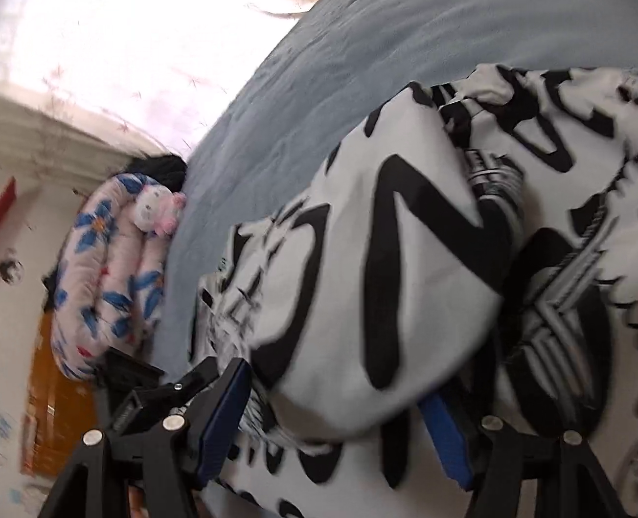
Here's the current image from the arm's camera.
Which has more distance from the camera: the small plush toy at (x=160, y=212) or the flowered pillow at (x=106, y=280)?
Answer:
The small plush toy is further.
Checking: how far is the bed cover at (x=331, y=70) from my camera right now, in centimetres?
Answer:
39.6 cm or so.
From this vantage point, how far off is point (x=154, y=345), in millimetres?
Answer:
Around 730 mm.
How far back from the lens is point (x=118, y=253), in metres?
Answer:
Roughly 0.835 m.
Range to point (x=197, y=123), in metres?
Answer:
Around 1.112 m.
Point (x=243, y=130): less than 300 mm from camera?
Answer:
nope
